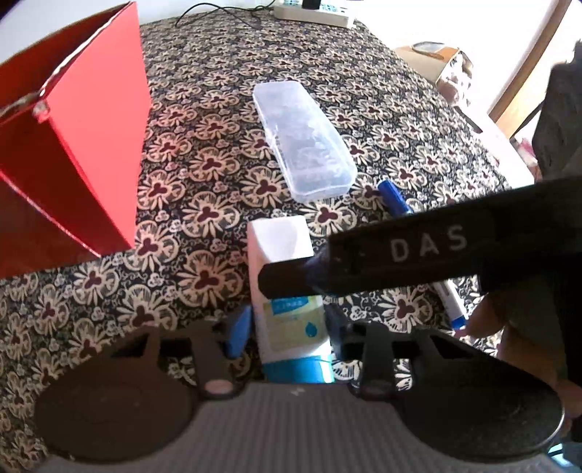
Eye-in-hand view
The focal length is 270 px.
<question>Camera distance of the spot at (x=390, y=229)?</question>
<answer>0.066m.</answer>
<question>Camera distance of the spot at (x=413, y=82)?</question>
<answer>0.353m.</answer>
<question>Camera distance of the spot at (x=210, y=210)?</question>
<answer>0.192m.</answer>
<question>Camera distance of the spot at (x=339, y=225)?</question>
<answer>0.203m.</answer>
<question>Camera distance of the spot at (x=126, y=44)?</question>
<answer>0.138m.</answer>
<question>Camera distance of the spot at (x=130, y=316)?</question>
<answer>0.145m.</answer>
